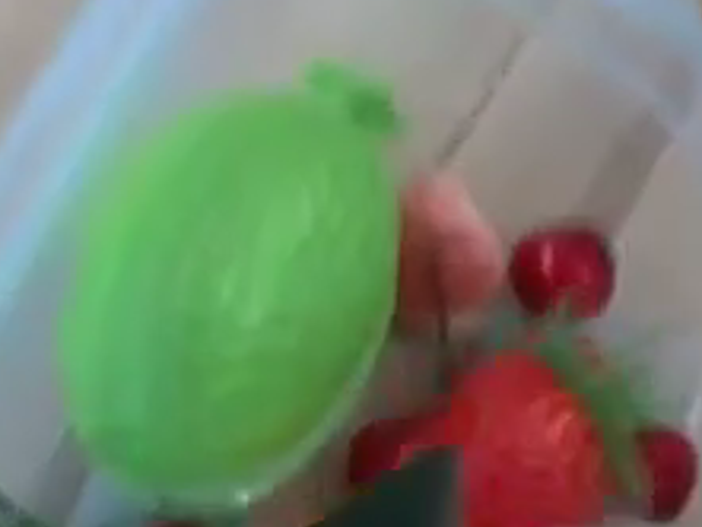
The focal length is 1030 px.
dist point (131,7) to point (93,430) in m? 0.090 meters.
From this vantage point, how far off is point (163,169) in m? 0.164 meters.
Is point (93,430) or is point (131,7) the farther one from the camera? Point (131,7).
What distance is point (665,1) from the camera at in m? 0.262 meters.
